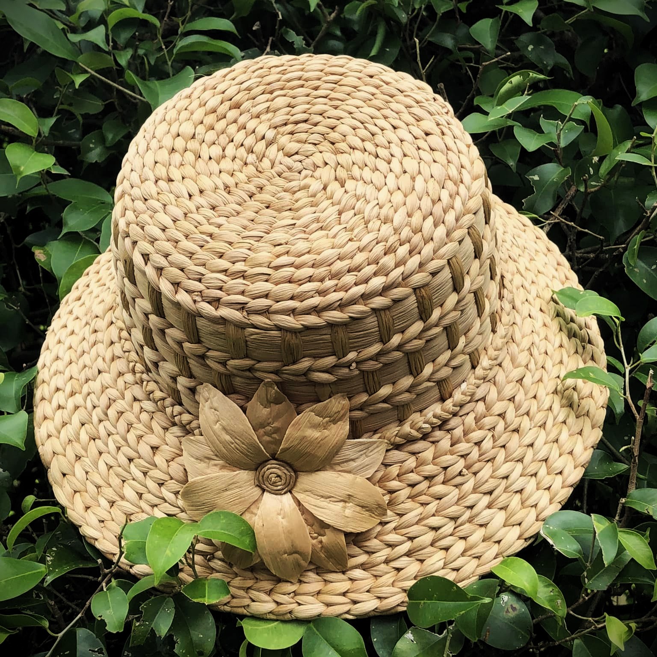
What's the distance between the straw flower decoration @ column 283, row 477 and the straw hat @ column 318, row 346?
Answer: 8.4 cm
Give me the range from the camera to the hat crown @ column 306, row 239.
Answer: 62.5 cm
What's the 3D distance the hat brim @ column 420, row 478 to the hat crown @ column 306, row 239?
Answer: 15.5 cm
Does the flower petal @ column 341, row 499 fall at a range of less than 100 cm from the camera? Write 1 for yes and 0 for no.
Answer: 1
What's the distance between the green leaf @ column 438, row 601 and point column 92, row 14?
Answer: 53.4 cm
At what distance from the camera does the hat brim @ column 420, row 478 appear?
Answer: 67.1 cm
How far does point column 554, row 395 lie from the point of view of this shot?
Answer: 70.6 cm
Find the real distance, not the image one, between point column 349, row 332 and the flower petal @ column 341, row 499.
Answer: 9.9 cm
